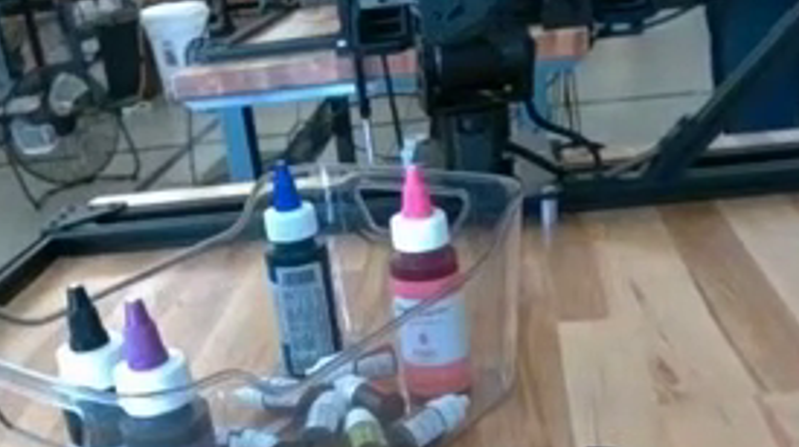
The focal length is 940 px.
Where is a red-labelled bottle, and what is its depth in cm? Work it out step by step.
Location: (434, 335)
Edge pixels: (414, 166), (439, 394)
Apparent size = sqrt((439 - 414)**2 + (394 - 166)**2) = 229 px
Actual size ~ 11.2 cm
Depth = focal length * actual size / apparent size = 940 * 11.2 / 229 = 46.0 cm
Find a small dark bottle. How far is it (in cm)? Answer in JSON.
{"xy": [291, 224], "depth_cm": 50.3}
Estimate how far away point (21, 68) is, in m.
3.74
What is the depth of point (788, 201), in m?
0.70
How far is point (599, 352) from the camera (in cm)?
52.2
